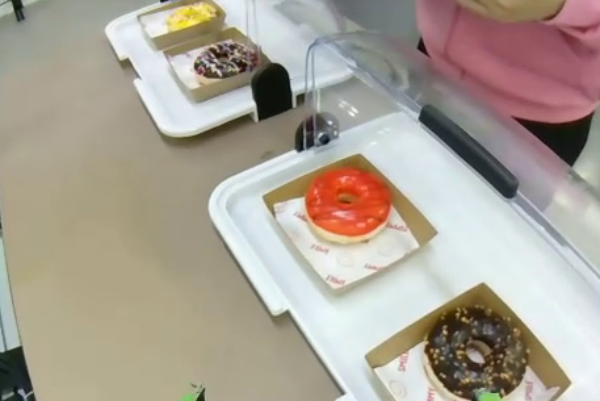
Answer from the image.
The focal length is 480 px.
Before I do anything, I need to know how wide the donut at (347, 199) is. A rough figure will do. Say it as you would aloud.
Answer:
Nine centimetres.
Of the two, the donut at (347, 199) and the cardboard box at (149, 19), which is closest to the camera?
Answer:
The donut.
